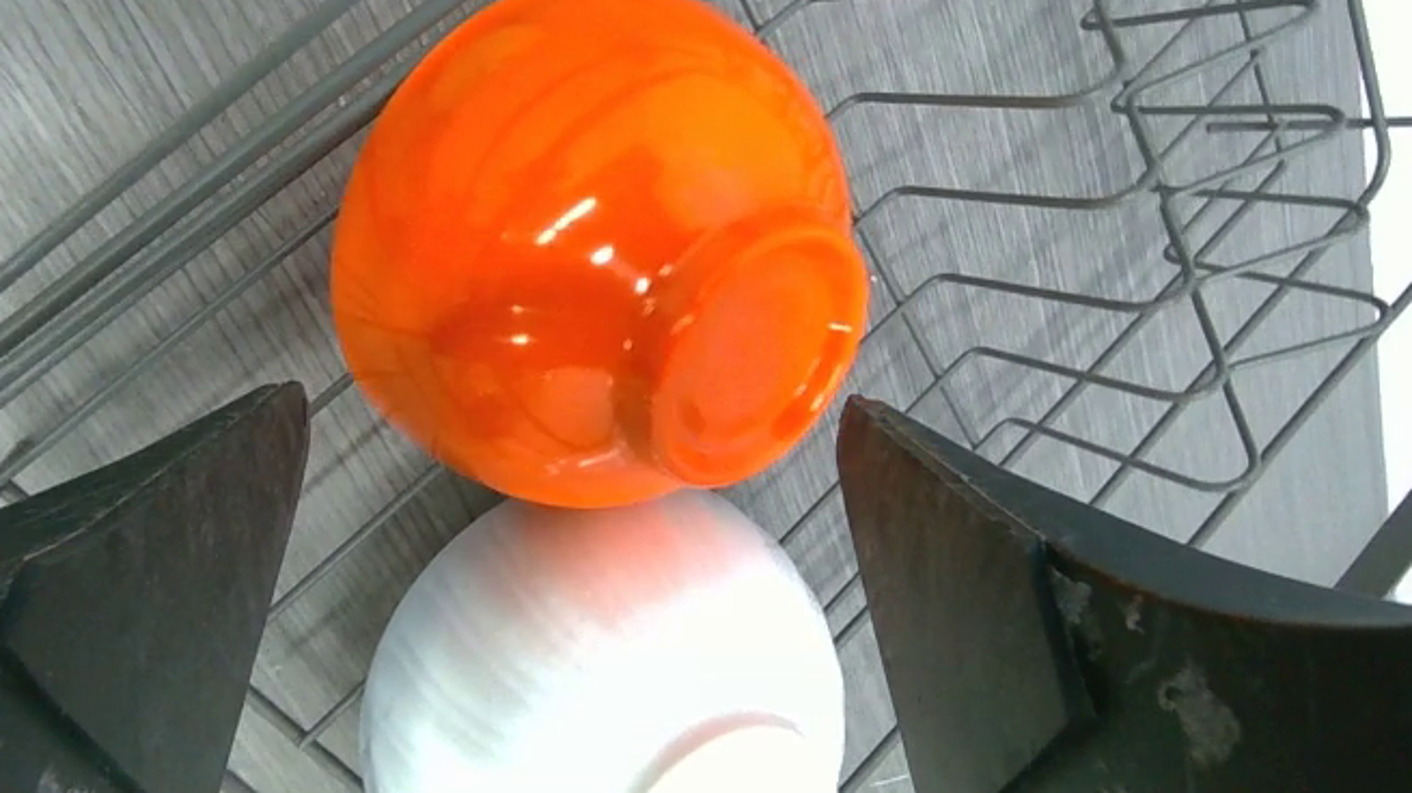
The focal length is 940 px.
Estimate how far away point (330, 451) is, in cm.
22.5
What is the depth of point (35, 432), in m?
0.197
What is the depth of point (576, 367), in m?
0.155
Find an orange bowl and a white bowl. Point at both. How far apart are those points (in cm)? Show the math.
Orange bowl: at (602, 238), depth ≈ 15.0 cm
White bowl: at (615, 649), depth ≈ 18.3 cm
Difference across the image ≈ 7.9 cm
Depth difference = 18.3 - 15.0 = 3.3 cm
Total distance = √(difference across the image² + depth difference²) = √(7.9² + 3.3²) = 8.6 cm
